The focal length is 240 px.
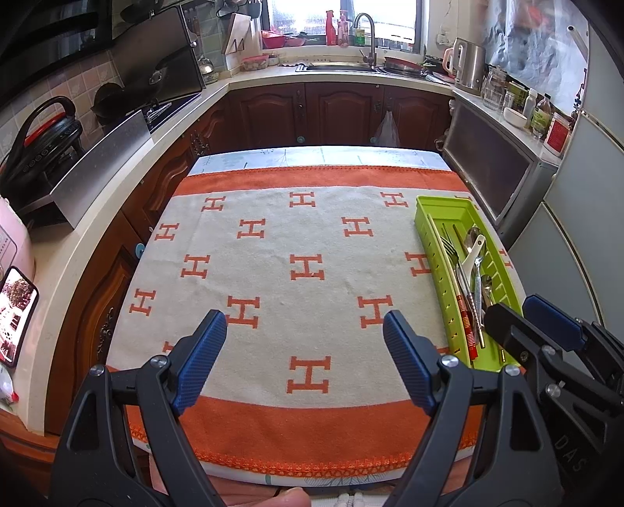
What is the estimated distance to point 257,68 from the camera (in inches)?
41.19

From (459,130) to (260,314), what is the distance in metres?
1.145

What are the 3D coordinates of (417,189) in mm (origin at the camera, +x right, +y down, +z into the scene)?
(230, -115, 445)

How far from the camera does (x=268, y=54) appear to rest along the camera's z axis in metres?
1.106

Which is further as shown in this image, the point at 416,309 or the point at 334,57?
the point at 334,57

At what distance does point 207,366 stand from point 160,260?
33.9 centimetres

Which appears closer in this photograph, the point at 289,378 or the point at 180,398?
the point at 180,398

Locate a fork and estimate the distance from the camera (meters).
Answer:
(452, 247), 0.317 meters

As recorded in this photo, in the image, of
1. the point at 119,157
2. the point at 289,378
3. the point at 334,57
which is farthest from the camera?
the point at 334,57

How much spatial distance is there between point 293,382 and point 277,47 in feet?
5.491

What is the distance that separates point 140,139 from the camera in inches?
18.17

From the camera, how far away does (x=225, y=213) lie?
420mm

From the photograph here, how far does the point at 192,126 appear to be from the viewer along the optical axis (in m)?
0.653

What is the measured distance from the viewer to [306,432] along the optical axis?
0.198 meters

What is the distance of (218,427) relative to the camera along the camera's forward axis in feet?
0.652

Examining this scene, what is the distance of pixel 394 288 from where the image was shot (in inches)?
12.16

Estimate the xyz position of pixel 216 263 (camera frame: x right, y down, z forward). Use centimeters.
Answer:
(-13.7, 2.8, 34.9)

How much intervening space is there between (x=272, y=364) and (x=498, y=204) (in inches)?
35.14

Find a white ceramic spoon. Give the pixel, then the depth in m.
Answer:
(470, 256), 0.303 m

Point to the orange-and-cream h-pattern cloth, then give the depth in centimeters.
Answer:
(272, 249), 36.3 centimeters
